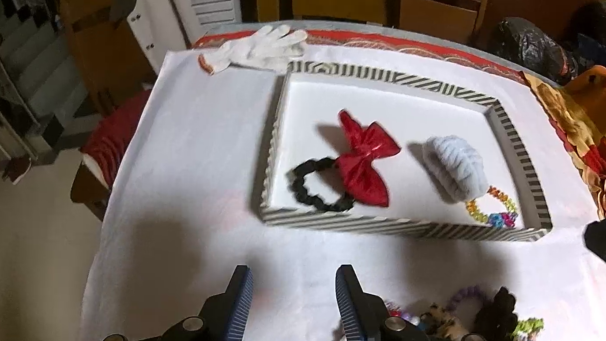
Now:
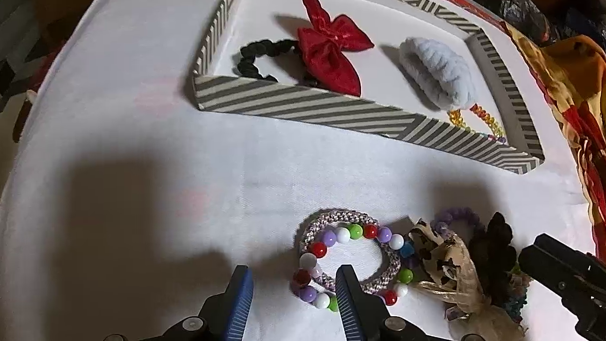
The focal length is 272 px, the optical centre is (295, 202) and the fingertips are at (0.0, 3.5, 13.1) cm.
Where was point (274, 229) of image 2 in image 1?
[324, 317]
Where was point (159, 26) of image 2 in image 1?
[216, 136]
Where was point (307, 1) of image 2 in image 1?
[343, 118]
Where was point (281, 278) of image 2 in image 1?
out of view
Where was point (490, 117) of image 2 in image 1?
[504, 195]
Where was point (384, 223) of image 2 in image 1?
[407, 306]
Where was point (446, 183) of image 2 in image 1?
[462, 265]
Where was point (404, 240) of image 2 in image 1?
[419, 319]
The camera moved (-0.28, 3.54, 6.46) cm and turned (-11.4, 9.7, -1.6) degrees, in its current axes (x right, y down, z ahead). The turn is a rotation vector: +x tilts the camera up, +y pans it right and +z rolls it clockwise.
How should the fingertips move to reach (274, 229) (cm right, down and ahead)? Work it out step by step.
Match in image 1: (324, 317)
Lens distortion: too large to triangulate
Depth: about 15.9 cm
Right of the camera = (x - centre x) * depth / focal length = (274 - 295) * 15.9 / 272 = -1.2 cm
Down from the camera = (y - centre y) * depth / focal length = (229 - 202) * 15.9 / 272 = 1.6 cm
From the fingertips = (right, down, depth) - fingertips = (-1.2, 1.6, 15.9) - (0.0, 3.5, 13.1) = (-1.2, -1.9, 2.8) cm
Between the fingers? no
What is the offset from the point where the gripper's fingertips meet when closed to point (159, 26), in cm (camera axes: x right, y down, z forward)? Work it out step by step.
Match in image 1: (216, 136)
Lens distortion: too large to triangulate
Depth: about 20.0 cm
Right of the camera: about -13.4 cm
Down from the camera: about -17.3 cm
From the fingertips = (right, down, depth) - fingertips = (-13.4, -17.3, 20.0) - (0.0, 3.5, 13.1) = (-13.4, -20.8, 6.9) cm
Between the fingers? no
